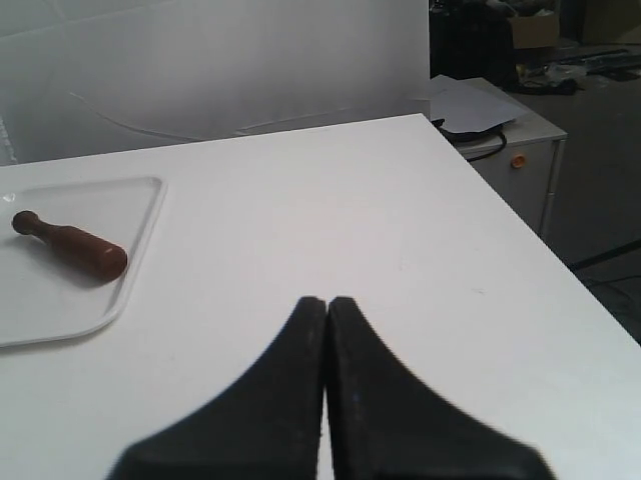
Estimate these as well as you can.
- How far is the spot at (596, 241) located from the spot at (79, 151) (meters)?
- It's about 1.630 m.
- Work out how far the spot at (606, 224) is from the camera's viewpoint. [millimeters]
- That's 1792 mm.
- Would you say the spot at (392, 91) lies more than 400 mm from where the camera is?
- Yes.
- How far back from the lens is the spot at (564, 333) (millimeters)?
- Estimated at 354 mm.
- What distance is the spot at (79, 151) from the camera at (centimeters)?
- That's 77.5 cm.
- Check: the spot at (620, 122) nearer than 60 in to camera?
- No.
